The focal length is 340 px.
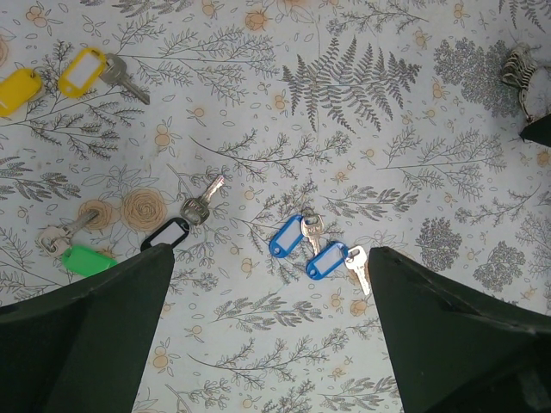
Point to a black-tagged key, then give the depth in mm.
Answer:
(165, 235), 301 mm

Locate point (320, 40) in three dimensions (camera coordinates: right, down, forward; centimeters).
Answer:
(4.3, -17.2, 33.6)

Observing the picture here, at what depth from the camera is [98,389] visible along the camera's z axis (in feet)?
0.292

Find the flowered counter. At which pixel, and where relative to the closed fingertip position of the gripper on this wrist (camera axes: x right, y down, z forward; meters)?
(430,86), offset (0.173, -0.156, 0.217)

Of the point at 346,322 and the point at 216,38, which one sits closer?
the point at 216,38

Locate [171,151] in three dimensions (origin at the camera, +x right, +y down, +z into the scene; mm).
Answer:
(-96, -55, 304)

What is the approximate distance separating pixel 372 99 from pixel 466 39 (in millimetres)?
142

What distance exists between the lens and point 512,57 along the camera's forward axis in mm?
388

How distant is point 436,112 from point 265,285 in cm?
26.4

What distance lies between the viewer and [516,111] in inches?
15.49

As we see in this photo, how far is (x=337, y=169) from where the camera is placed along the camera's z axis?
34.1cm

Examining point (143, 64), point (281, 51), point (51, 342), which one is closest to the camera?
point (51, 342)

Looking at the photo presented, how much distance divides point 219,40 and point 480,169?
31.7 centimetres

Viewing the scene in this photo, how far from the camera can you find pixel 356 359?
0.348 metres

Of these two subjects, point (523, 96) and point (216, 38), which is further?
point (523, 96)

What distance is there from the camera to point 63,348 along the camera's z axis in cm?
7.4

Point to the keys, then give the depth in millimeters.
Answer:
(327, 261), 336 millimeters

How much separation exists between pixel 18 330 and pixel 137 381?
2.55 inches

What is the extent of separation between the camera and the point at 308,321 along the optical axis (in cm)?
33.5

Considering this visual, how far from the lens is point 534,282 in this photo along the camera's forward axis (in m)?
0.401
